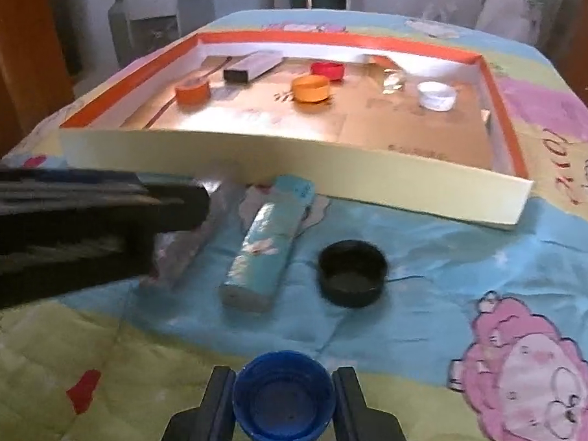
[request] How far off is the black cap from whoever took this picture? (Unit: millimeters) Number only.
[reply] 171
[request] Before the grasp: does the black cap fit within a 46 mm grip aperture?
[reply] yes
